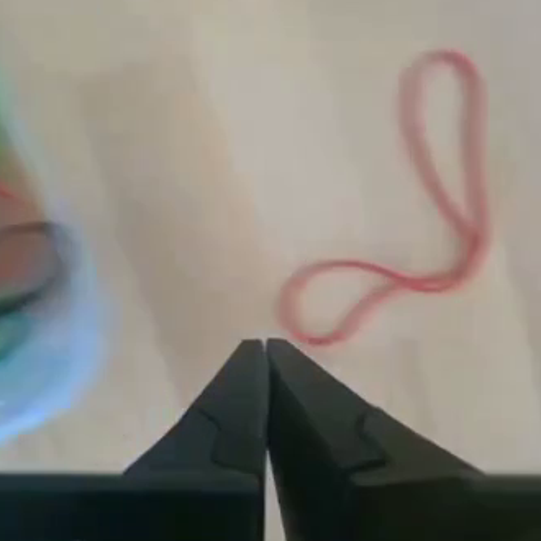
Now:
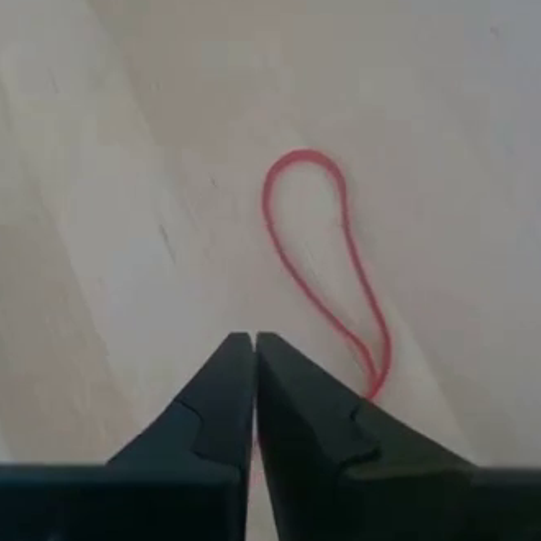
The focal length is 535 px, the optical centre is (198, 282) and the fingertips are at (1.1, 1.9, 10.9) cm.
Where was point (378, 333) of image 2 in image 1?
[474, 221]
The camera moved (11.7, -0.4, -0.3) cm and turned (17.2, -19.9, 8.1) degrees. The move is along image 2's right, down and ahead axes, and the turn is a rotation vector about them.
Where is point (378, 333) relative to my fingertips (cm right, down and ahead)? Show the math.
Match in image 1: (474, 221)
Lens distortion: small
Without the rotation = (474, 221) rotated by (-17.2, 19.9, -8.1) degrees = (771, 324)
Disparity in x = 771 - 378 = 393 px
Pixels from centre = 771 - 198 = 573 px
Depth = (focal length × move right - pixels from centre × move ahead) / disparity = (535 × 11.7 - 573 × (-0.3)) / 393 = (6259.5 - (-171.9)) / 393 = 6431.4 / 393 = 16.4 cm
Right of the camera = (x - centre x) × depth / focal length = (378 - 198) × 16.4 / 535 = 5.5 cm
Down from the camera = (y - centre y) × depth / focal length = (333 - 282) × 16.4 / 535 = 1.6 cm
Offset = (right, down, depth) - fingertips = (5.5, 1.6, 16.4) - (1.1, 1.9, 10.9) = (4.4, -0.3, 5.5) cm
Would the fingertips close on that exact spot? no
